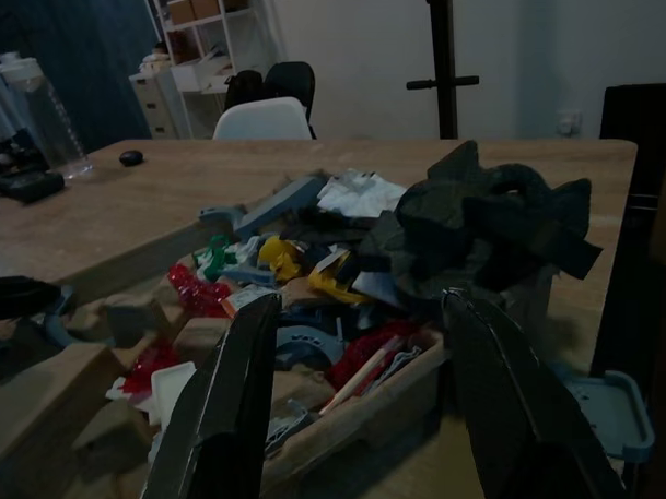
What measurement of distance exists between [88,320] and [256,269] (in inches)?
5.27

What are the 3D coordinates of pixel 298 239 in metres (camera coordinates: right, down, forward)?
(-0.026, -0.007, 0.322)

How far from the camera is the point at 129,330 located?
0.31m

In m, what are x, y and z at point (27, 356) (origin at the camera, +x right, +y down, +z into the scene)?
(-0.214, 0.075, 0.307)

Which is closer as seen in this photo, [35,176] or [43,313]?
[43,313]

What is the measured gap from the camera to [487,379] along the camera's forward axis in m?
0.08

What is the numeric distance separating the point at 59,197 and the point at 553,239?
90.5 cm

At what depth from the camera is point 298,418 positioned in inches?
7.87

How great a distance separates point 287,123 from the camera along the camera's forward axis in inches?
40.97

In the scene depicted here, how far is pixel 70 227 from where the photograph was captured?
26.23 inches

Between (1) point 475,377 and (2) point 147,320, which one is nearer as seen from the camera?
(1) point 475,377

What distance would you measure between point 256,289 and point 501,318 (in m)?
0.24

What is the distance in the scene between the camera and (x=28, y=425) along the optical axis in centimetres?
22.2

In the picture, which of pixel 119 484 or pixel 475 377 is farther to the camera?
pixel 119 484

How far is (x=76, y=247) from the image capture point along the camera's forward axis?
0.59m

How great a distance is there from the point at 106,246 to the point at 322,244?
0.39 meters

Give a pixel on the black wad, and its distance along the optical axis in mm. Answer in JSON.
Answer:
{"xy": [490, 218], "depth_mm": 199}

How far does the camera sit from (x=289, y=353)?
0.804 ft
